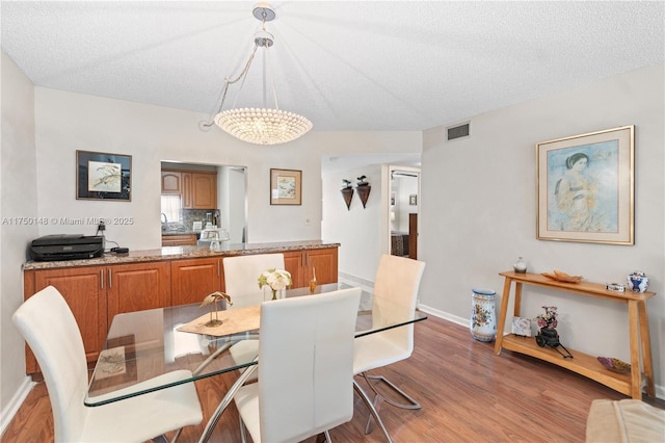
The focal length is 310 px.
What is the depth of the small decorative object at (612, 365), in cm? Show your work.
Opposite edges: (597, 358), (630, 370)
True size ≈ 26.6 cm
Apparent size = √((630 − 597)² + (370 − 358)²) = 35 px
Distance = focal length × true size ÷ apparent size = 310 × 26.6 ÷ 35 = 235.6 cm
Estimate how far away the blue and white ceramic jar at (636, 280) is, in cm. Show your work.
Opposite edges: (626, 282), (649, 282)
True size ≈ 16.1 cm
Apparent size = 649 − 626 = 23 px
Distance = focal length × true size ÷ apparent size = 310 × 16.1 ÷ 23 = 217.0 cm
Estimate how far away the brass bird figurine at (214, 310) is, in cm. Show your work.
Opposite edges: (216, 291), (216, 325)
True size ≈ 19.1 cm
Apparent size = 325 − 291 = 34 px
Distance = focal length × true size ÷ apparent size = 310 × 19.1 ÷ 34 = 174.1 cm
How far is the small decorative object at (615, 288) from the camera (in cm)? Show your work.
Opposite edges: (605, 285), (625, 288)
True size ≈ 15.0 cm
Apparent size = √((625 − 605)² + (288 − 285)²) = 20 px
Distance = focal length × true size ÷ apparent size = 310 × 15.0 ÷ 20 = 232.5 cm
